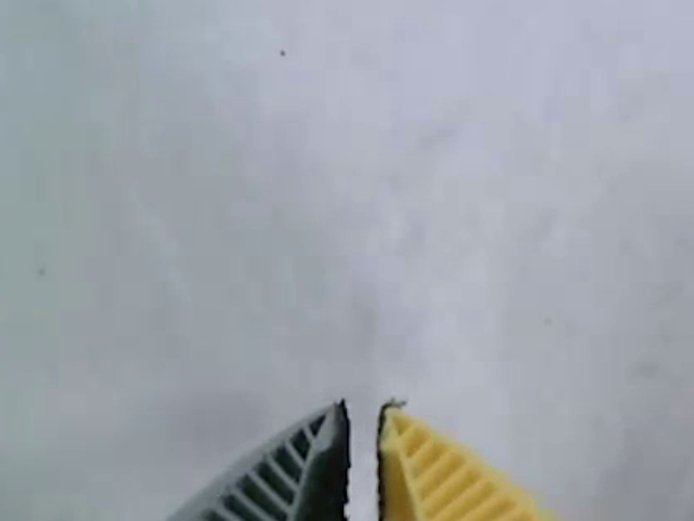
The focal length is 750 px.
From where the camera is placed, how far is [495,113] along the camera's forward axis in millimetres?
150

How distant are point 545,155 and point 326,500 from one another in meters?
0.080

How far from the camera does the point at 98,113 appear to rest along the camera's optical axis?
0.510ft

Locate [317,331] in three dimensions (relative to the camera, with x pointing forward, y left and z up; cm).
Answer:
(14.8, 0.6, -1.4)

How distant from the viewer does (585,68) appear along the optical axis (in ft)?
0.490

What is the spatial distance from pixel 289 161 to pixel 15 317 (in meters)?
0.062

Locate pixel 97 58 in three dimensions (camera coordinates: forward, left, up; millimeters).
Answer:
(157, 49, 40)

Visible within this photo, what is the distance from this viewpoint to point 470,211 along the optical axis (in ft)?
0.486

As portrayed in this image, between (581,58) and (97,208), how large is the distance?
100 mm

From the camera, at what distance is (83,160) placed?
6.09 inches

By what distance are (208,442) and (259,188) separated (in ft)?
0.167

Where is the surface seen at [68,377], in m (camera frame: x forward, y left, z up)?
(0.150, 0.054, -0.023)

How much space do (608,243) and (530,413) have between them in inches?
1.46

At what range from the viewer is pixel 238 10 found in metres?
0.156

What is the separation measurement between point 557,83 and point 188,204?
0.077 metres

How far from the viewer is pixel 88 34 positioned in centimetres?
15.7

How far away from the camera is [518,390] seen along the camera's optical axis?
0.472 ft

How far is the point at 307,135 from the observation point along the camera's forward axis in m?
0.152
